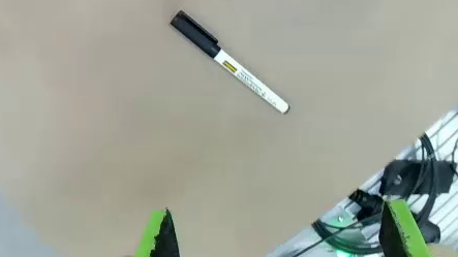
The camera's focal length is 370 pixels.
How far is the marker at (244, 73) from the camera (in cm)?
34.5
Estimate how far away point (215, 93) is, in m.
0.35
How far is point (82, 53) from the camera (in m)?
0.31
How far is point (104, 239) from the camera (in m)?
0.35
